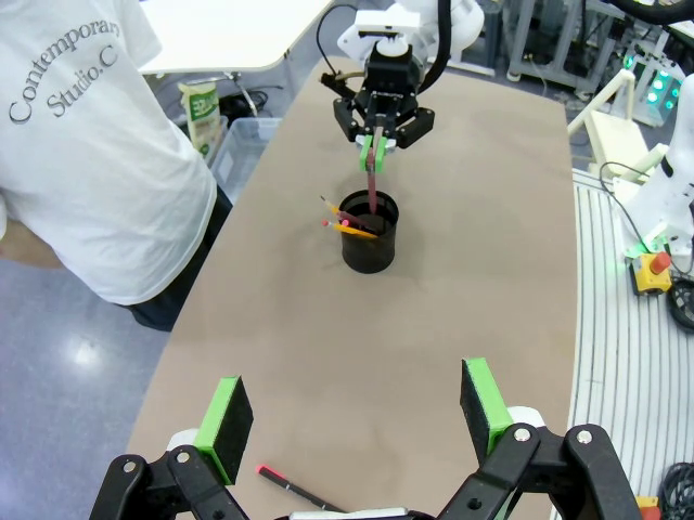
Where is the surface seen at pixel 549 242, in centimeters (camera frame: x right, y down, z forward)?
(34.0, -4.5, 61.1)

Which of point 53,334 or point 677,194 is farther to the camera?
point 53,334

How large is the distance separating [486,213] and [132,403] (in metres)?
1.527

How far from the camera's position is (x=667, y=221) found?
0.650 metres

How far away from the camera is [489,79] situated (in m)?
2.288

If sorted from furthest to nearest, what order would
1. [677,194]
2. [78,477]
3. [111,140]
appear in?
[78,477], [677,194], [111,140]

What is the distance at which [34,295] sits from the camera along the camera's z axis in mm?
1681

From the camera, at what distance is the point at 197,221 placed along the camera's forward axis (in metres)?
0.755

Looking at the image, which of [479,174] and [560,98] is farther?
[560,98]

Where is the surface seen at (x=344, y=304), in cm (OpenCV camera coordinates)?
(-0.7, 5.4, 57.6)

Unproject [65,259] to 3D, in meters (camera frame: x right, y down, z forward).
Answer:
(-0.517, -0.016, 0.587)

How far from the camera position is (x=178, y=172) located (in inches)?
26.20

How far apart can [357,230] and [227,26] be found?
3.147 feet

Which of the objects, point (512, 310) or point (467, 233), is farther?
point (467, 233)

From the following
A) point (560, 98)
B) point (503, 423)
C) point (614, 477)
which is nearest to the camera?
point (614, 477)

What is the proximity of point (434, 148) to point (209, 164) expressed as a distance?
4.584 feet

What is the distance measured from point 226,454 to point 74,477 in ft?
6.032

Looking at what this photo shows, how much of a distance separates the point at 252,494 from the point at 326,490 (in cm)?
10.0

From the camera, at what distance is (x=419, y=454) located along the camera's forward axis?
0.469 m

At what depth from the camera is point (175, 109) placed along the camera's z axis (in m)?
2.297

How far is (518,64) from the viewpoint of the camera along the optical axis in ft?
6.943

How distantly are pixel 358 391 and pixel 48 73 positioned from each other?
60.7 centimetres

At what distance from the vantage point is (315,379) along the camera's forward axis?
0.524m
